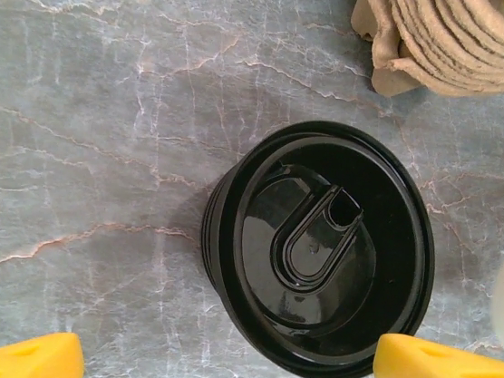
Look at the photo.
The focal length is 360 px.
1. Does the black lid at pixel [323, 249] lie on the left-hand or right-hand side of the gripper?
Should be right.
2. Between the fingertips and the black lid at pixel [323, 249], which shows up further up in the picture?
The black lid at pixel [323, 249] is further up in the picture.
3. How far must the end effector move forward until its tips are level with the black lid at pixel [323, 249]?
69 millimeters from the fingertips.
